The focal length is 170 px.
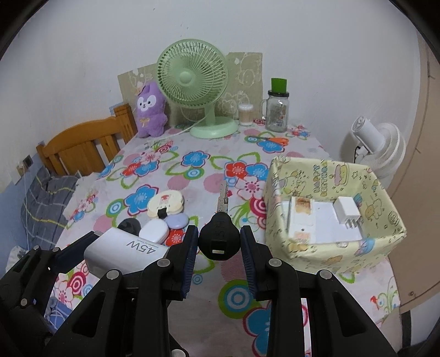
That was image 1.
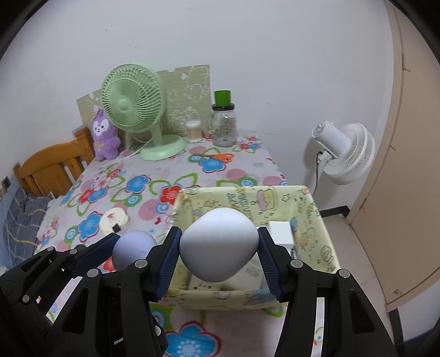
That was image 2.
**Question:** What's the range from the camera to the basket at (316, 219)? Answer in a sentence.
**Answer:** Its depth is about 0.194 m.

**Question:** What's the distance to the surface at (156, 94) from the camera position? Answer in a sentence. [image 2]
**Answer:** I'd say 0.367 m.

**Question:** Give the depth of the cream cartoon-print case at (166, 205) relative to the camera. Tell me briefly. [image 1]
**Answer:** About 0.304 m.

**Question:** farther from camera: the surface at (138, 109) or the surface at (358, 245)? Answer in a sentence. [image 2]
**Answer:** The surface at (358, 245) is the more distant one.

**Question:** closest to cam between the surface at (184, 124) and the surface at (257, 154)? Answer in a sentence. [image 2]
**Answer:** It looks like the surface at (257, 154) is nearer.

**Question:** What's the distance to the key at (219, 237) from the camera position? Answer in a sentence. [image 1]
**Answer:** I'd say 0.114 m.

